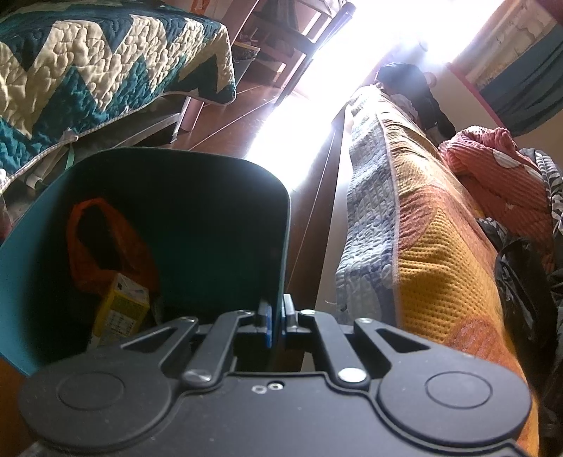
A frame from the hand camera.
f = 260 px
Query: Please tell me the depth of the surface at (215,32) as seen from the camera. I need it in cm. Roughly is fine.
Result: 44 cm
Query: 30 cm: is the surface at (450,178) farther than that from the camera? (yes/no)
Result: yes
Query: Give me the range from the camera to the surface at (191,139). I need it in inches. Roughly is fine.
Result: 29 in
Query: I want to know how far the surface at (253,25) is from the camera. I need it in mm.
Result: 1069 mm
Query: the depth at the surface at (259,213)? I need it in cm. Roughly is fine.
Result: 20 cm
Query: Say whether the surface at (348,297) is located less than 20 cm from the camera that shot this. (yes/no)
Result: no
